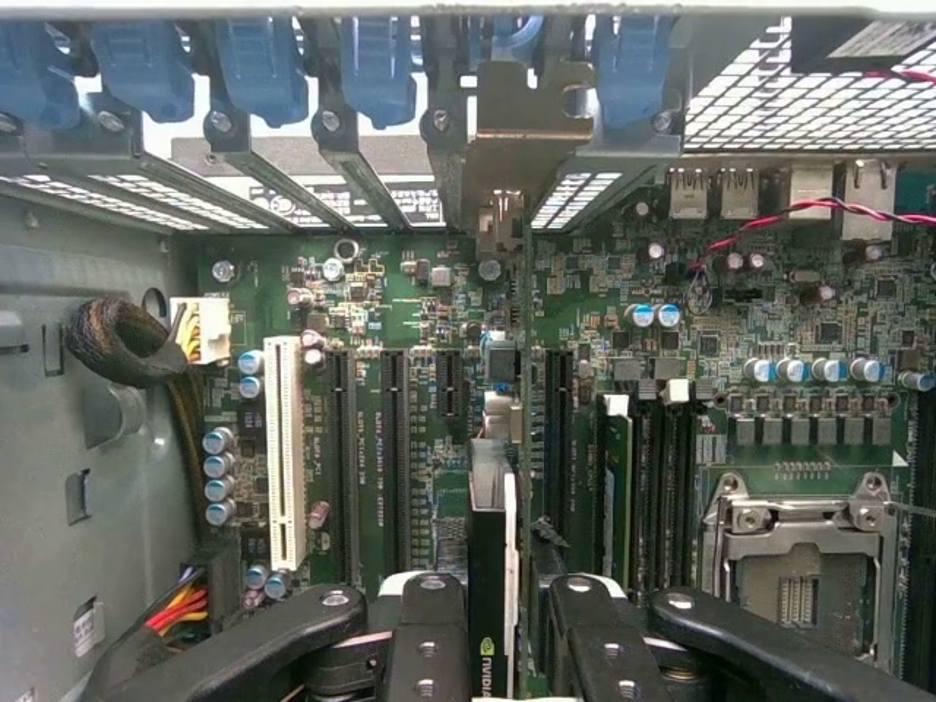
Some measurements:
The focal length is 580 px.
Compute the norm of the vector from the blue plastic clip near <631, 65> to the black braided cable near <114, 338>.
~146 millimeters

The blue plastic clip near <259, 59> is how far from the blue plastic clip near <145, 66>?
~20 millimeters

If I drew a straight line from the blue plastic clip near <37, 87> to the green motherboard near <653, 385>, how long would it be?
~184 millimeters

